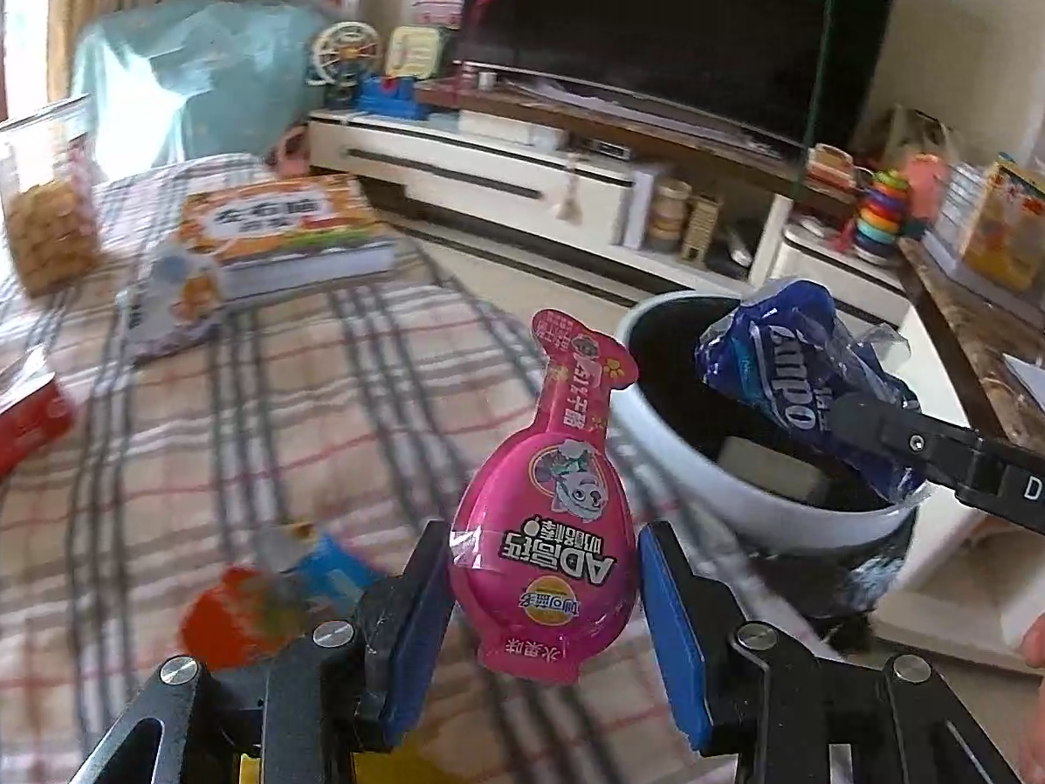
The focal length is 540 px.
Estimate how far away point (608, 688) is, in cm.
16.6
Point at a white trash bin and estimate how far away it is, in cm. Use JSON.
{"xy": [745, 498], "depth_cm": 21.3}
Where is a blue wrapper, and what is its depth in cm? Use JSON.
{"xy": [798, 374], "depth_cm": 17.7}
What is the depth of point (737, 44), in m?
1.116
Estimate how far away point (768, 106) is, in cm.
117.8
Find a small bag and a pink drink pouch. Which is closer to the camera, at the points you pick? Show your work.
Small bag: at (169, 305), depth ≈ 24.4 cm
Pink drink pouch: at (545, 515), depth ≈ 11.5 cm
Depths: 11.5 < 24.4
Closer: pink drink pouch
